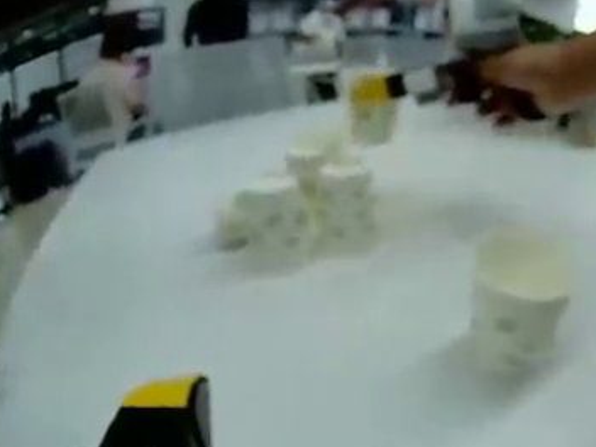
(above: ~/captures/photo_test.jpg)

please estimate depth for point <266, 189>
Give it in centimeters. Looks like 32.5 centimeters.
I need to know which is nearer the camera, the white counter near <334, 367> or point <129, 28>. The white counter near <334, 367>.
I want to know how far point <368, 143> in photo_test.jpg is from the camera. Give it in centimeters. Looks like 39.7 centimeters.
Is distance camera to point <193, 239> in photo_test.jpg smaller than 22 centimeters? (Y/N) N
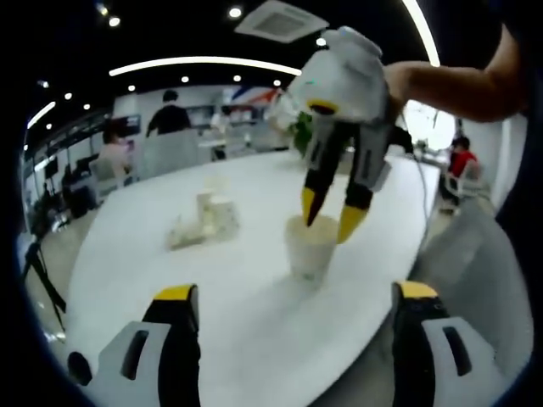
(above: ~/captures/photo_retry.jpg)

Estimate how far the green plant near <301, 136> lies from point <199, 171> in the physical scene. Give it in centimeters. It's about 58.6 centimeters.
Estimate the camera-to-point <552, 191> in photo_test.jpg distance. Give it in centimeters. About 42.5 centimeters.
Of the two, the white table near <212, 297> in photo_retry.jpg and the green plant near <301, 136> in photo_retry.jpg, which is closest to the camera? Looks like the white table.
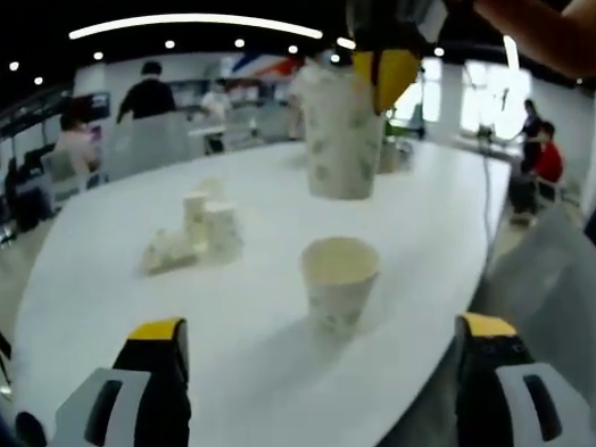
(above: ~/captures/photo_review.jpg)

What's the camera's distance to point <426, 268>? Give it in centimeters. Roughly 32.3 centimeters.
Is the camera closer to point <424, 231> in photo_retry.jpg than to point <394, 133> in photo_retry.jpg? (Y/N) N
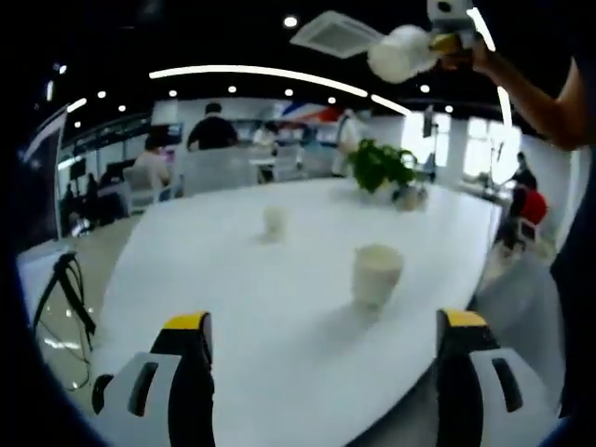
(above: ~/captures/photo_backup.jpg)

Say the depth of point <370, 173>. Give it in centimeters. Estimated at 83.4 centimeters.
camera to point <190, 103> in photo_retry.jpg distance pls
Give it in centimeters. Depth: 379.5 centimeters.
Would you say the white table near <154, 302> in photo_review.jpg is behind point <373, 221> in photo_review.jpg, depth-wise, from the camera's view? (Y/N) N
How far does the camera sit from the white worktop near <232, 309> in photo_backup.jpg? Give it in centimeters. It's 28.6 centimeters away.
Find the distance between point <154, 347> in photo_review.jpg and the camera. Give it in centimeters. I'd say 7.2 centimeters.
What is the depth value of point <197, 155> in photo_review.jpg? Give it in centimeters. Close to 274.2 centimeters.
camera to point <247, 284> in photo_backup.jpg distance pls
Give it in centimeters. It's roughly 34.8 centimeters from the lens.
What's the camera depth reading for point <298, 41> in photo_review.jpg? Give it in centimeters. 496.7 centimeters, roughly.
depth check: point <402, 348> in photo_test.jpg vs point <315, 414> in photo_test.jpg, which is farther Point <402, 348> in photo_test.jpg.
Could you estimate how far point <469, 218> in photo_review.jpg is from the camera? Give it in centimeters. The depth is 47.1 centimeters.
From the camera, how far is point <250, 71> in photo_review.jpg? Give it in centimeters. The camera is 473.8 centimeters from point <250, 71> in photo_review.jpg.
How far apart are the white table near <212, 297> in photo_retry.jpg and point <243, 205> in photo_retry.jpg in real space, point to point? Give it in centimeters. Around 31.3 centimeters.
